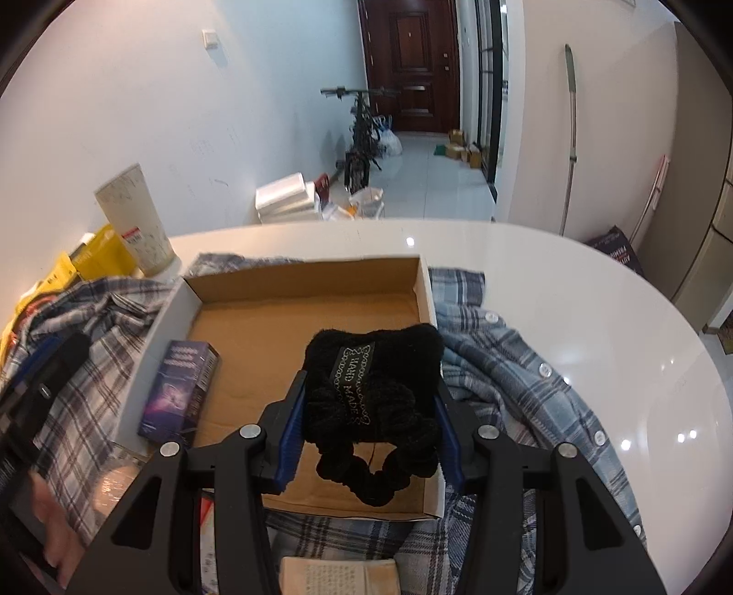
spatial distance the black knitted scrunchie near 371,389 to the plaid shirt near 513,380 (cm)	11.8
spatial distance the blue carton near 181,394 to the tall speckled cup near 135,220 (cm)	27.5
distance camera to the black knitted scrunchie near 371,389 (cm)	9.5
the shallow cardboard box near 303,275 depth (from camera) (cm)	23.8
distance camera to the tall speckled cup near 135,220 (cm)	28.0
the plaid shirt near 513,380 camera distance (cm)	16.2
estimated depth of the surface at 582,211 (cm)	104.6
